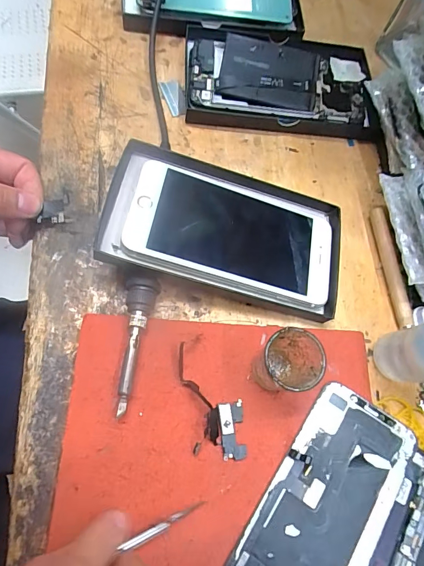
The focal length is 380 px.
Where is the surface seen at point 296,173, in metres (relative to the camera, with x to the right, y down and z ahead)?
(0.072, -0.094, 0.324)

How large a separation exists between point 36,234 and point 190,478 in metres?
0.200

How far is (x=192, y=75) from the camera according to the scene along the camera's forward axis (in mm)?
331

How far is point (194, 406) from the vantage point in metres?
0.248

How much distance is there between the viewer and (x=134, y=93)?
0.333m

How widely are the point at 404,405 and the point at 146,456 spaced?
0.598 feet

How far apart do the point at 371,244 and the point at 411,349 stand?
4.37 inches

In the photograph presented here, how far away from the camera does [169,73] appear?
0.354m

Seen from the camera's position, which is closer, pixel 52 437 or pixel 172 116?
pixel 52 437

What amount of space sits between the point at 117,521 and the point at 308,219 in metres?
0.239

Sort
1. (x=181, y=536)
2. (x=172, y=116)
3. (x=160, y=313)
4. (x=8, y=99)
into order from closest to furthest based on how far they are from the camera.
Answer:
(x=181, y=536) < (x=160, y=313) < (x=172, y=116) < (x=8, y=99)

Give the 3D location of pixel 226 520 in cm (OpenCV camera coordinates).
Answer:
(0.9, 14.2, 22.6)

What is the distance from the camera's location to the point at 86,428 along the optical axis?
233 mm

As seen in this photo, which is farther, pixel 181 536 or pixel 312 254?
pixel 312 254

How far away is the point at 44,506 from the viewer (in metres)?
0.220

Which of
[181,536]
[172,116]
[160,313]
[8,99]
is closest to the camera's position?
[181,536]

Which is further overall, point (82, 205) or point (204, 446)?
point (82, 205)

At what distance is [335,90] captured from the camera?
33.8 cm

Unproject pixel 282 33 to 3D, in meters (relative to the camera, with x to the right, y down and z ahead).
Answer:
(0.066, -0.234, 0.354)

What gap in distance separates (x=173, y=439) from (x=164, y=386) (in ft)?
0.109

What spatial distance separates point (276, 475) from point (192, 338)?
101mm

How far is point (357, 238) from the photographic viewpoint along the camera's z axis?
0.313 metres

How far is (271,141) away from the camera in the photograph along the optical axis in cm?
33.4
